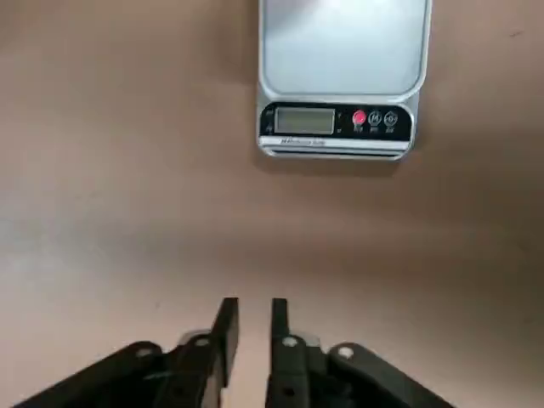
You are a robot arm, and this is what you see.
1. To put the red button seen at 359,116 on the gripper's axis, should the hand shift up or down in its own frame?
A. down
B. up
B.
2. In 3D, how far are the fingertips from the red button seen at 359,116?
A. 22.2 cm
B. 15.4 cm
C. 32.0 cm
A.
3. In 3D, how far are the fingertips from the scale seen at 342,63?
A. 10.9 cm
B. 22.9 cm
B.
